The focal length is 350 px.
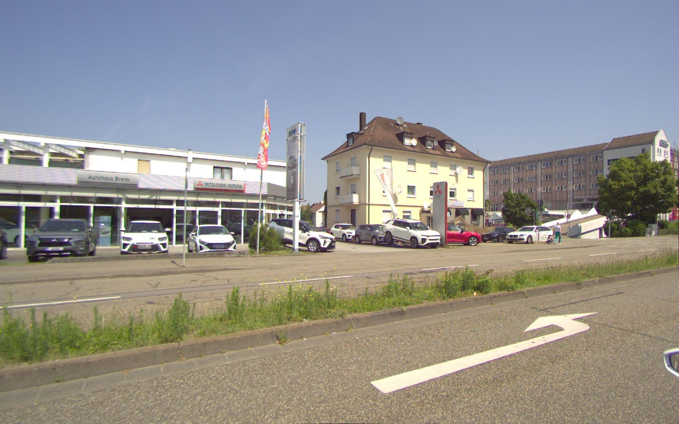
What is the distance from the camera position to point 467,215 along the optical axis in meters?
44.0

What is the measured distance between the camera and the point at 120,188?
21.1 metres

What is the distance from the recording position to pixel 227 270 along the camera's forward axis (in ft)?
37.1

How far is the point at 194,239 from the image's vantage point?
15.6 meters

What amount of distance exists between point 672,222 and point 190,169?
2566 inches

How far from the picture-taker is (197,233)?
1585cm

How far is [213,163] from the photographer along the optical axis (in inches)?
1129

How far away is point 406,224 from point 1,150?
29.5m

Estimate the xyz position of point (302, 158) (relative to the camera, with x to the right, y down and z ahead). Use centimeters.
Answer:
(-204, -273, 1776)

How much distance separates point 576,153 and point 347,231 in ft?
239

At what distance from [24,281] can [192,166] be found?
19.8 meters

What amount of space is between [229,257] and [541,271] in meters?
11.1

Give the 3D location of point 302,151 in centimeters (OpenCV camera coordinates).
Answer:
(-201, -310, 1764)

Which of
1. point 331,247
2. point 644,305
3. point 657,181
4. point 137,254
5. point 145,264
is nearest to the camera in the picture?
point 644,305

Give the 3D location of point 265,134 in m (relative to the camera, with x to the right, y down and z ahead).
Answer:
(-3.56, -3.58, 16.19)

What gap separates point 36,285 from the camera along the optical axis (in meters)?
8.50

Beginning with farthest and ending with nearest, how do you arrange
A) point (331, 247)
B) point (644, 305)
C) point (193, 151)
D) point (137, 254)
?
point (193, 151), point (331, 247), point (137, 254), point (644, 305)

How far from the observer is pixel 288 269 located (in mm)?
11447

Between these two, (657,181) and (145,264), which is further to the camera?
(657,181)

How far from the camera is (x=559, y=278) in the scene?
764 centimetres

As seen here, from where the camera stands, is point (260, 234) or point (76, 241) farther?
point (260, 234)

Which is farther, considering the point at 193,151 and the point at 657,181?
the point at 657,181

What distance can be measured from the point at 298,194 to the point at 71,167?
1346 centimetres
